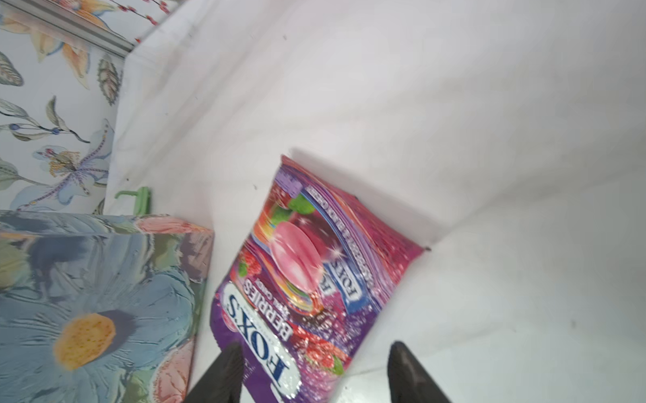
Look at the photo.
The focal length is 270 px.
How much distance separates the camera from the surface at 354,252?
170 millimetres.
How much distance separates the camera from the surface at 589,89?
130 millimetres.
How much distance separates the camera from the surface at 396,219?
180 millimetres.
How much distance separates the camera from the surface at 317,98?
230 millimetres.
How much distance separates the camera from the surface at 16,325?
171 millimetres.
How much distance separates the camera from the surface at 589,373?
119 millimetres.
